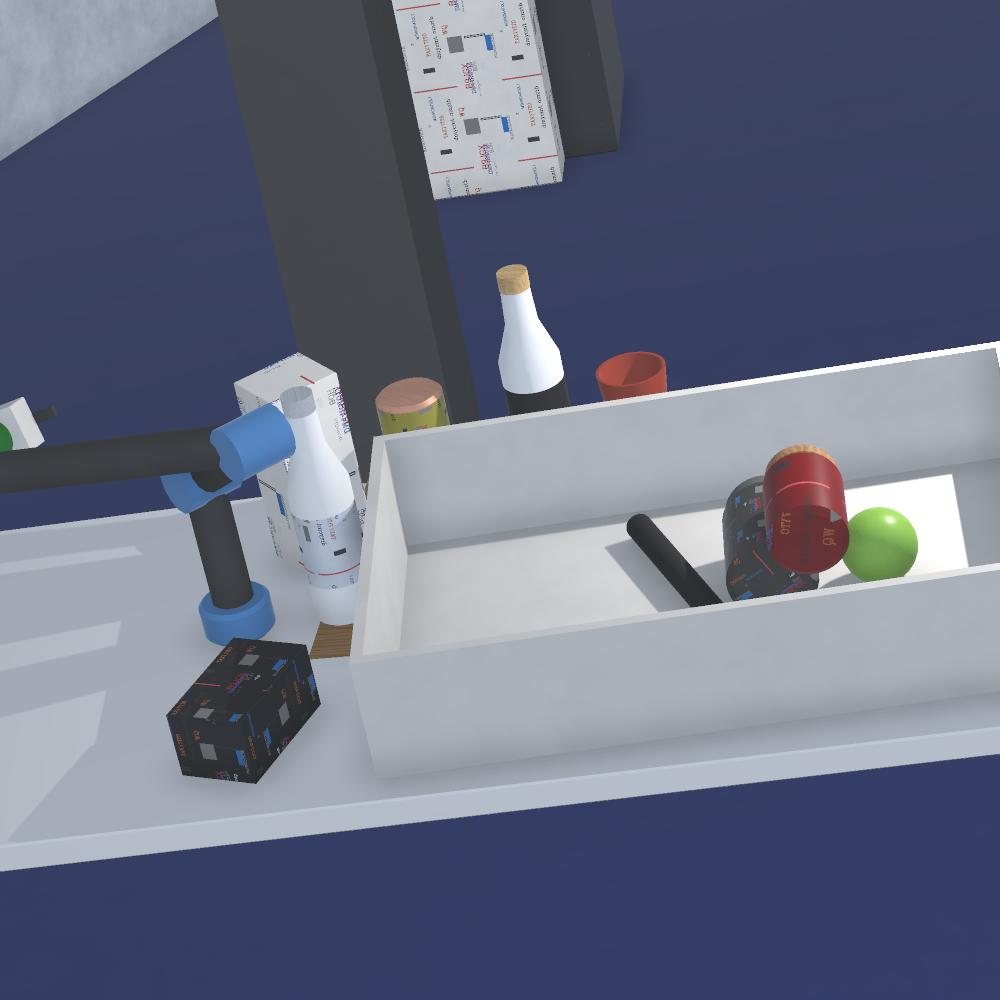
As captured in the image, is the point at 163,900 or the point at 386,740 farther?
the point at 163,900

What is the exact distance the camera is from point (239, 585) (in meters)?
3.323

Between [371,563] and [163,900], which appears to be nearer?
[371,563]

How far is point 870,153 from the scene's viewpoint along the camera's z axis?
5979 millimetres

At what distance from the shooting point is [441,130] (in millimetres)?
6066

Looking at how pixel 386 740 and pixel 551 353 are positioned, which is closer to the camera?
pixel 386 740

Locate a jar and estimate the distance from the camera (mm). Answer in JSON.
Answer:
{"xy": [805, 510], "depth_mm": 3078}

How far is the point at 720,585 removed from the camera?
326.5 centimetres

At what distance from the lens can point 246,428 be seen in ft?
10.290

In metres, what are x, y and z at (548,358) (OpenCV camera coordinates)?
(0.046, -0.135, 3.407)

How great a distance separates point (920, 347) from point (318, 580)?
2.217 m

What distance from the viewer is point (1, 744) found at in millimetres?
3266

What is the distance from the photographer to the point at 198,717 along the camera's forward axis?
311.8 centimetres

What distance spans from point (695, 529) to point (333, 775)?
18.07 inches

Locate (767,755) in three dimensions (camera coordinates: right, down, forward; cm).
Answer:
(22.6, 21.6, 302.6)

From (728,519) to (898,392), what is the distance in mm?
229

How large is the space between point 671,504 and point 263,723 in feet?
1.630

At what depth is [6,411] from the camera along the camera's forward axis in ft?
11.420

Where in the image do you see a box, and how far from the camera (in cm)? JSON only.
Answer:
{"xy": [243, 710], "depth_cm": 311.4}
